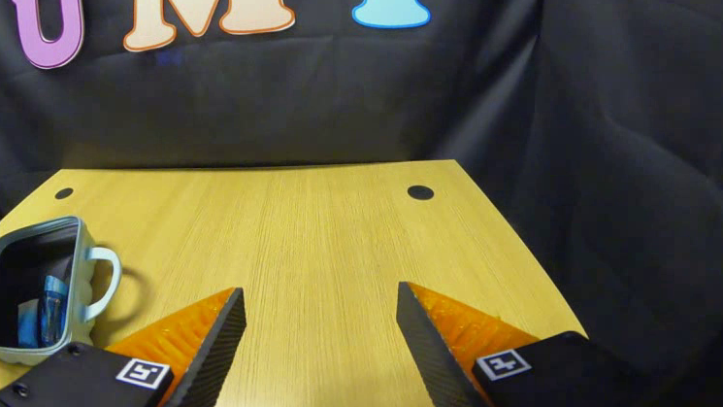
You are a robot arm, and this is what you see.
Tell which is farther away: the point at (503, 179) or the point at (353, 226). Answer in a sentence.
The point at (503, 179) sits farther back.
Roughly how far is the point at (415, 164) from the point at (573, 233) in the actual scene? Tell me briefly.
Just about 20.3 in.
Camera distance of the point at (214, 195)? Tell me briefly.
Close to 23.8 in.
Let me know the depth of the point at (415, 164). Tell me briefly.
Looks like 30.8 in.
Find the real distance, not the image one, between the point at (353, 226) and the point at (481, 238). Answer in a sentence.
The distance is about 9.5 in.
Under 10 in from the camera, the point at (481, 238)?
no
Roughly how far is the point at (214, 195) from the point at (503, 179) in the actual scene? Answer in a sentence.
It's about 31.8 in.
